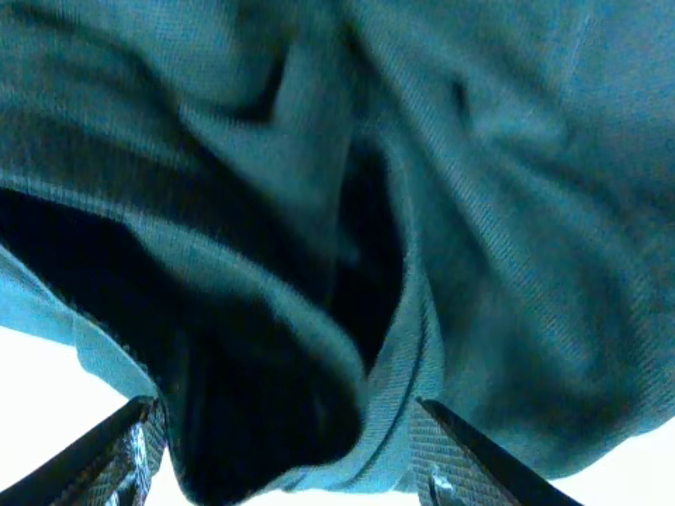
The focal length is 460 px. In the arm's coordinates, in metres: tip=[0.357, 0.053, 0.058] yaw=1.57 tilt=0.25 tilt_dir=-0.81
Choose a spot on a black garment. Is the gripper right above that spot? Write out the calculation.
Black garment: at (376, 203)
Spot straight below the gripper: (312, 297)
Offset right in the image ≈ 0.014 m
Offset up in the image ≈ 0.024 m
Image right, in the arm's axes = (cos(yaw), sin(yaw)) = (cos(1.57), sin(1.57)) = (0.001, 1.000)
Image up, in the arm's axes = (-sin(yaw), cos(yaw)) = (-1.000, 0.001)
Move = offset right × image right + offset up × image up = 0.014 × (0.001, 1.000) + 0.024 × (-1.000, 0.001) = (-0.024, 0.014) m
New position = tip + move = (0.357, 0.053) + (-0.024, 0.014) = (0.333, 0.067) m
Length of the move = √((-0.024)² + 0.014²) = 0.028 m
Lined up (within 0.02 m)? 0.028 ≥ 0.02, so no
